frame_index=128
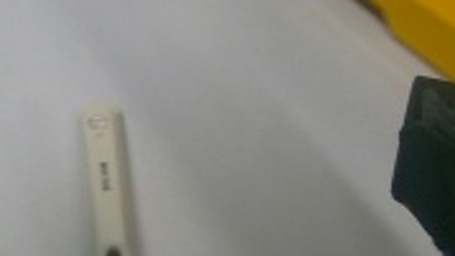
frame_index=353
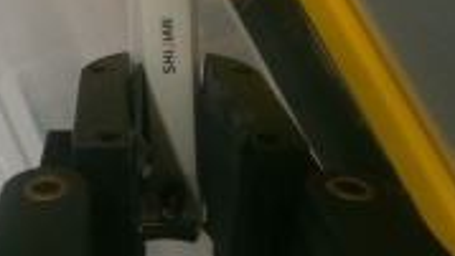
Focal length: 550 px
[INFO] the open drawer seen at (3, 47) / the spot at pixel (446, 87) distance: 0.103 m
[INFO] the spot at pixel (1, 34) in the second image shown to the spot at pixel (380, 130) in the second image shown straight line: 0.098 m
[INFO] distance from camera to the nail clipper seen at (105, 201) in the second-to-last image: 0.173 m
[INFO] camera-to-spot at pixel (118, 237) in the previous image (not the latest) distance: 0.166 m
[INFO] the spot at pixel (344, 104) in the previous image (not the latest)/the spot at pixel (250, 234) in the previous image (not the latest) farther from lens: The spot at pixel (344, 104) in the previous image (not the latest)
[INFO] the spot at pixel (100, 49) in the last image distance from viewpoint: 0.141 m
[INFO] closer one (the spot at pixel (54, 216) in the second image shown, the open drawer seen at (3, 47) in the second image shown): The spot at pixel (54, 216) in the second image shown
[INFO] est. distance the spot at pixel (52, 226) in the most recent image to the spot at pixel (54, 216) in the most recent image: 0.002 m
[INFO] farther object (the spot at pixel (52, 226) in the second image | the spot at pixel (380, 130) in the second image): The spot at pixel (380, 130) in the second image
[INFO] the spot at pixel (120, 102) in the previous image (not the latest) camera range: 0.211 m
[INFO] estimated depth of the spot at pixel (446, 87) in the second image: 0.132 m
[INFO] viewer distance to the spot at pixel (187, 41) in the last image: 0.091 m
